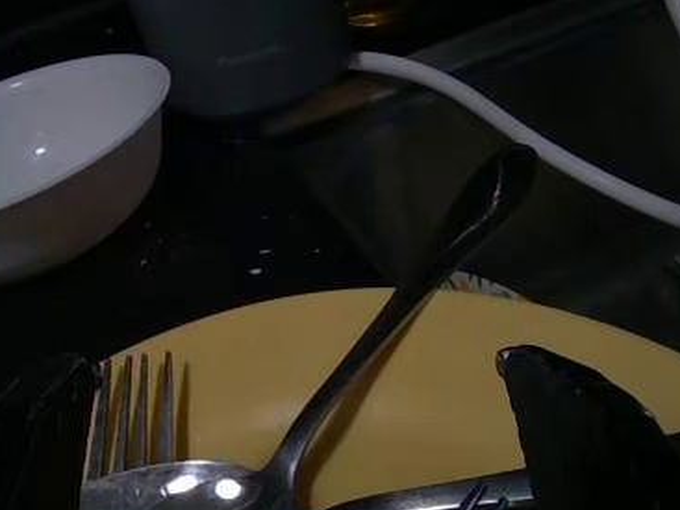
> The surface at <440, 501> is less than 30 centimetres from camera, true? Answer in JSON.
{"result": true}
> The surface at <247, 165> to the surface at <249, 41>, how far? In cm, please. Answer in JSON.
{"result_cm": 6.9}
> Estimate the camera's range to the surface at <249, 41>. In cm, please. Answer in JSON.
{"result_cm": 35.6}
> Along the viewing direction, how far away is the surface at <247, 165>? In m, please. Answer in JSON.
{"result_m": 0.329}
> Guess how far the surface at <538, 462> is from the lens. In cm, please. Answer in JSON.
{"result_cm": 10.3}
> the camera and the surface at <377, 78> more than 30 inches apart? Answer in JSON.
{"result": false}
